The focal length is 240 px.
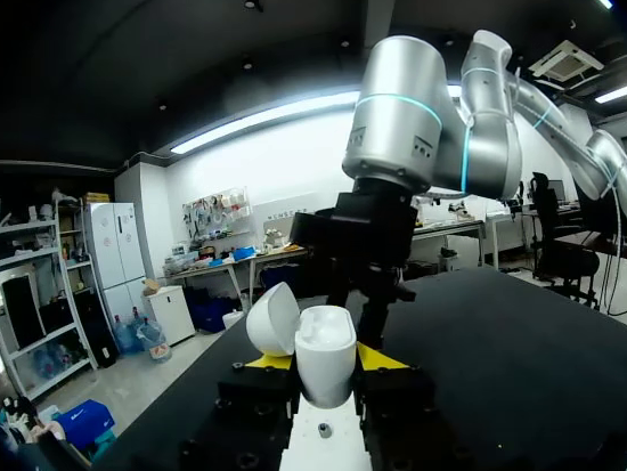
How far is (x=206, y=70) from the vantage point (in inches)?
92.39

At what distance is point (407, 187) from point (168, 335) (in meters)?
2.79

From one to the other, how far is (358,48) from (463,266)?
3.13 meters

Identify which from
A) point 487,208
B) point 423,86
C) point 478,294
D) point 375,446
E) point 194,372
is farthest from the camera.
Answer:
point 487,208

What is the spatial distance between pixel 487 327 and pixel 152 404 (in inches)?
20.46

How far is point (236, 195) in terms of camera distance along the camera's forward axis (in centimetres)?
322.1

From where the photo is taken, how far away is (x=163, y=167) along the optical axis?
342.7cm

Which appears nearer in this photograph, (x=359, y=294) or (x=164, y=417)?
(x=164, y=417)

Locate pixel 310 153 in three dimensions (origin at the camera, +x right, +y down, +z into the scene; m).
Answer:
(-0.049, -1.106, 3.113)

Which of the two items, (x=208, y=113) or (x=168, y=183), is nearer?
(x=208, y=113)

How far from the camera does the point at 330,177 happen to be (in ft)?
10.09

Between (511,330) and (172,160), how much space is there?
14.498 feet

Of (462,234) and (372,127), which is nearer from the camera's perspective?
(372,127)

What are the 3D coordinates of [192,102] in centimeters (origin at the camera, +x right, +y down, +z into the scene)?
(-177.0, -194.6, 276.8)

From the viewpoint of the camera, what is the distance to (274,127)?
3193 mm

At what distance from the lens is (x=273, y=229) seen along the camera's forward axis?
125.79 inches

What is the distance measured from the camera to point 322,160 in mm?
3088

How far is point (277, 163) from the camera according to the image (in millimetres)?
3184

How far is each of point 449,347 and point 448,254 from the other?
275.5 centimetres

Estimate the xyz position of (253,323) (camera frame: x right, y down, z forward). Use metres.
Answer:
(-0.025, 0.036, 0.093)

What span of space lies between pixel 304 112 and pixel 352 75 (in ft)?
2.75

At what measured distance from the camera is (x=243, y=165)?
326.2cm

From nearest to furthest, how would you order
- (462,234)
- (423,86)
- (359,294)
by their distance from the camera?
(423,86)
(359,294)
(462,234)
